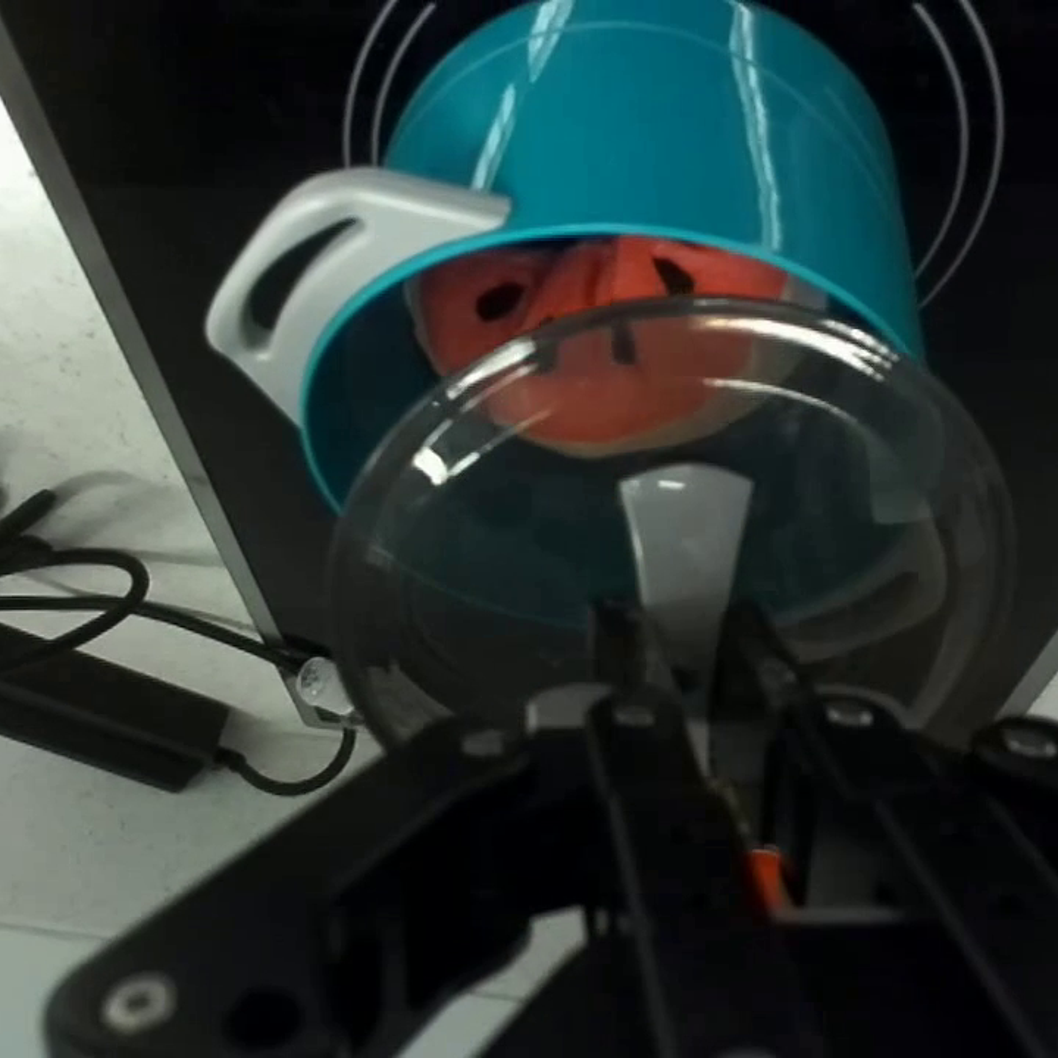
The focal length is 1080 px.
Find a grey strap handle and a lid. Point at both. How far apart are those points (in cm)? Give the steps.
Grey strap handle: at (407, 215), depth ≈ 15.7 cm
Lid: at (695, 457), depth ≈ 16.3 cm
Gap across the image ≈ 5.6 cm
Depth gap = 16.3 - 15.7 = 0.6 cm
Distance = √(gap across the image² + depth gap²) = √(5.6² + 0.6²) = 5.6 cm
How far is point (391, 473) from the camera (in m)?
0.164
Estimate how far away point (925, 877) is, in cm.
9.1
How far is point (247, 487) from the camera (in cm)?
36.1
